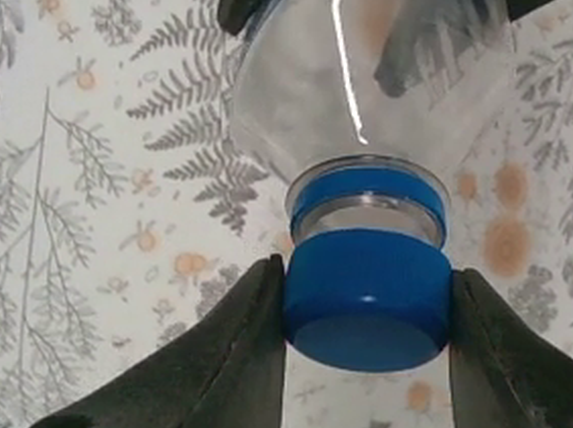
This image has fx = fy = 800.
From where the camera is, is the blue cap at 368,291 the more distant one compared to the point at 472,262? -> no
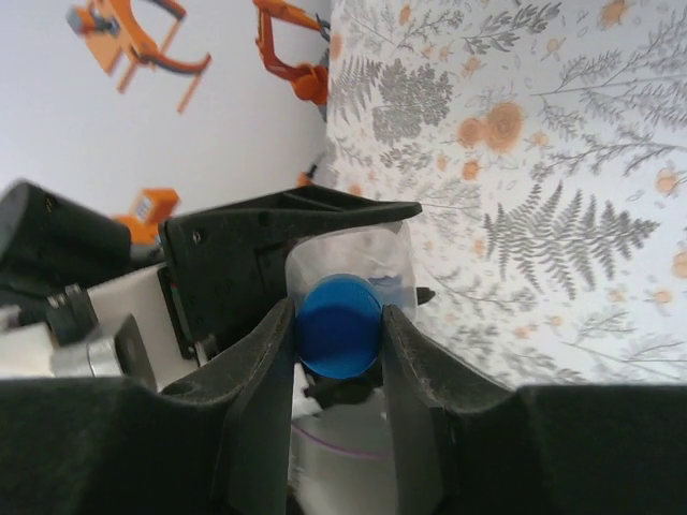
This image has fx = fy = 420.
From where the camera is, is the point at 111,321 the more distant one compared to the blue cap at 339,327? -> yes
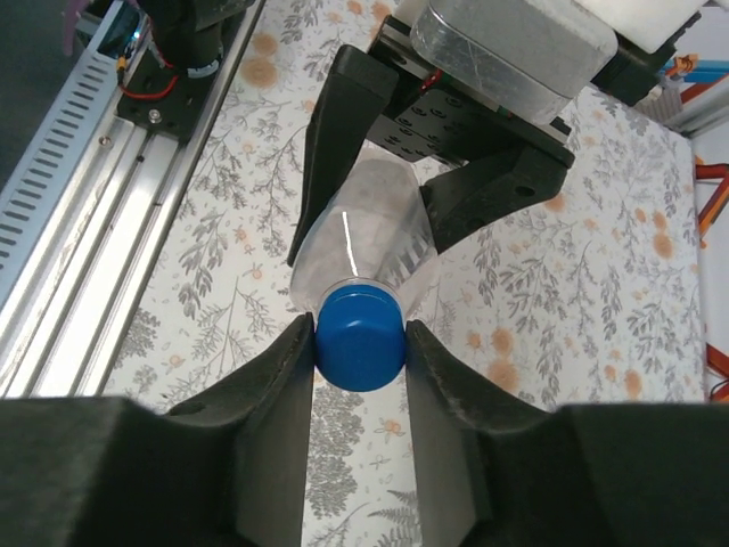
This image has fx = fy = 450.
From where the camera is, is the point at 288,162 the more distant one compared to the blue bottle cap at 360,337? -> yes
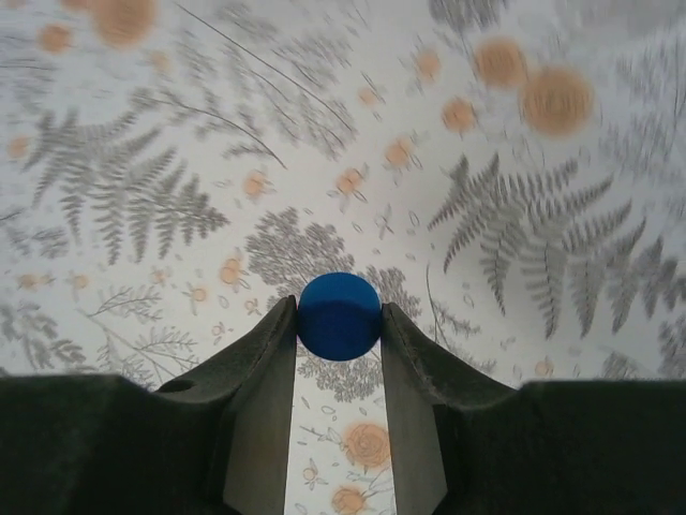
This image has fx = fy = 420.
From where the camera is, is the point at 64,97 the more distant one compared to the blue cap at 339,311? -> yes
